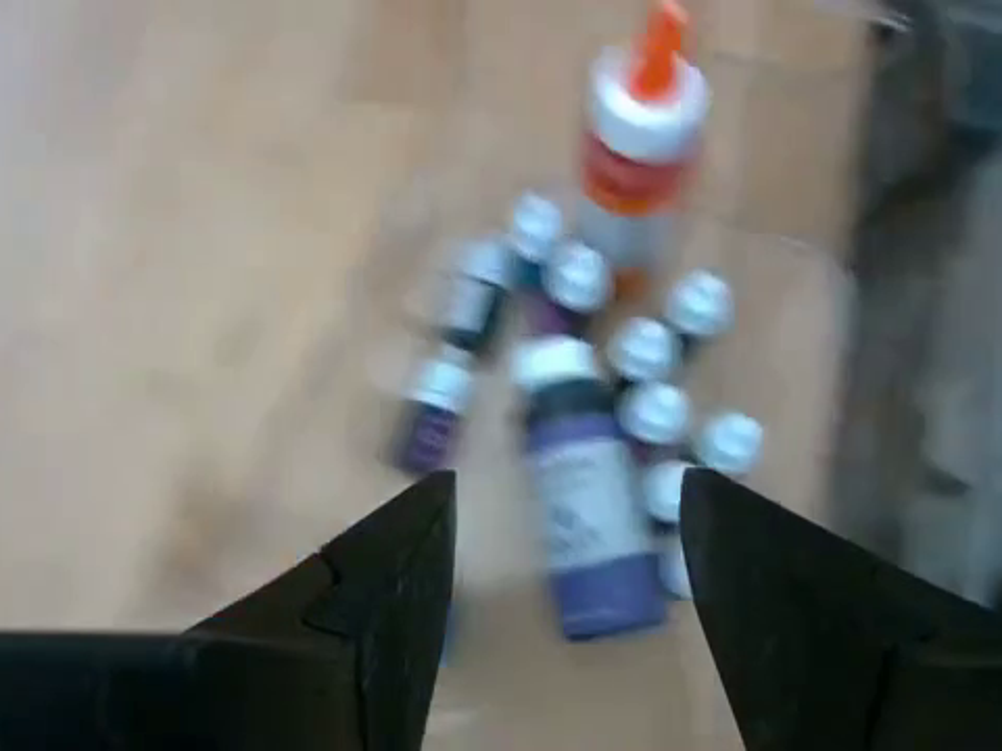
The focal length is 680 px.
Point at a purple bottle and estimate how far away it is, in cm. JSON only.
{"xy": [575, 280], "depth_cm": 22.2}
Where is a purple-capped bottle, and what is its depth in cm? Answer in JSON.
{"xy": [579, 462], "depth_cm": 20.4}
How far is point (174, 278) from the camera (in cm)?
27.1
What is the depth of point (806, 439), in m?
0.25
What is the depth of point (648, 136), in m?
0.18
